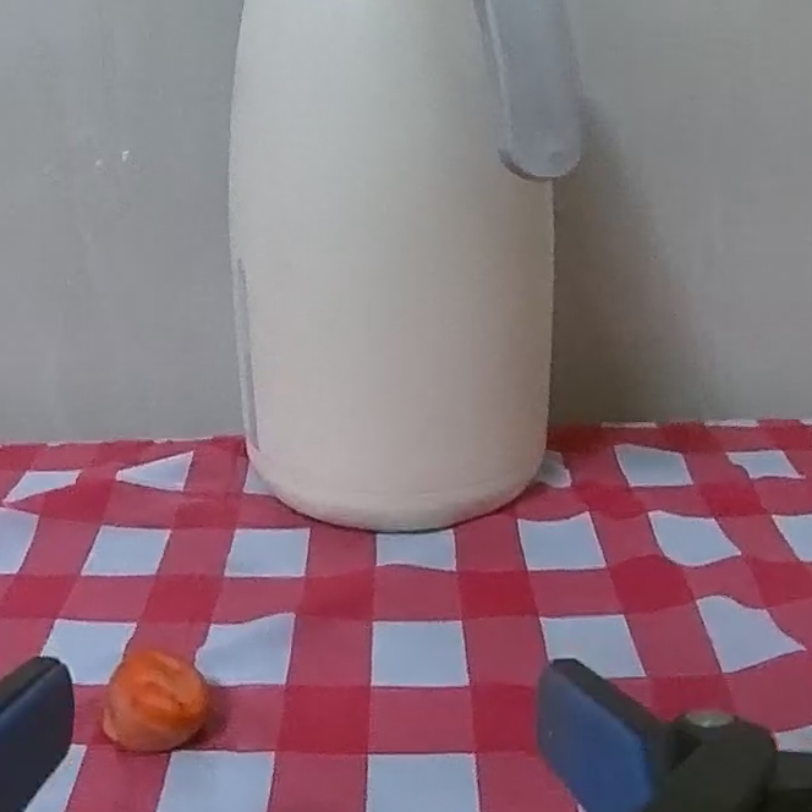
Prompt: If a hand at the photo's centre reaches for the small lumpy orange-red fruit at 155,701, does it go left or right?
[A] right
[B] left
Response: [B] left

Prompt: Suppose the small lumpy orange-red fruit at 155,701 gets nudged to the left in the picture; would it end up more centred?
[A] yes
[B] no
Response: [B] no

